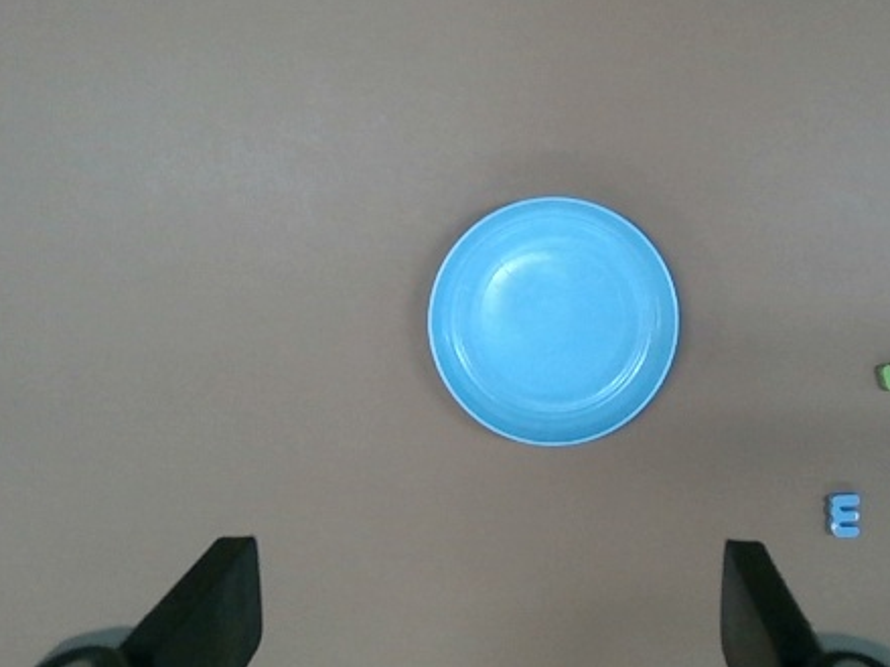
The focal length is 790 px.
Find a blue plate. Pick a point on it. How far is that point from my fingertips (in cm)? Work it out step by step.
Where the fingertips would meet: at (490, 585), depth ≈ 16.4 cm
Blue plate: at (554, 321), depth ≈ 64.8 cm
Forward = object depth - fingertip depth = 64.8 - 16.4 = 48.4 cm
Right of the fingertips ≈ 2.3 cm
Down from the fingertips ≈ -3.5 cm
Distance = sqrt(forward^2 + right^2 + down^2) = sqrt(48.4^2 + 2.3^2 + (-3.5)^2) = 48.6 cm
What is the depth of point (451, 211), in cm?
64.5
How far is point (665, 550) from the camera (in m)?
0.669
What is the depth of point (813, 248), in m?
0.658
